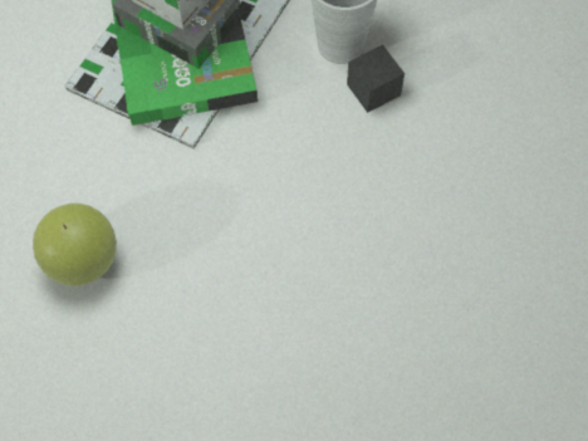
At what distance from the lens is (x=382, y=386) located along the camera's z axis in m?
0.843

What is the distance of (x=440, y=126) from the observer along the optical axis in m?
0.962

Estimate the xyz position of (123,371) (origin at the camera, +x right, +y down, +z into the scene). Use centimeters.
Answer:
(-16.2, 14.4, 85.0)

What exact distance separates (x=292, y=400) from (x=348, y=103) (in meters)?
0.328

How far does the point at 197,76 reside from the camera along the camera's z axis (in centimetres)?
95.4

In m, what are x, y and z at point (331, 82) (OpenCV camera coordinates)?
(0.040, -0.150, 0.987)

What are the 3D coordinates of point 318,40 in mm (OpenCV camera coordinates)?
(26, -194, 981)

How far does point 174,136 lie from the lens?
950mm

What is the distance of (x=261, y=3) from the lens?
3.354 ft

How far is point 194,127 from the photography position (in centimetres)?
95.3

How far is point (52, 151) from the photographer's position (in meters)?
0.954

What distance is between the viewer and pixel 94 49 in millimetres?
998

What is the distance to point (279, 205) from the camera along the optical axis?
3.032ft
